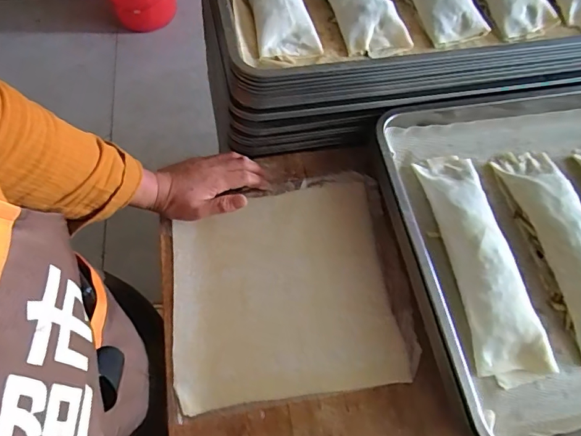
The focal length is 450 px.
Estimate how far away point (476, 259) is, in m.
0.494
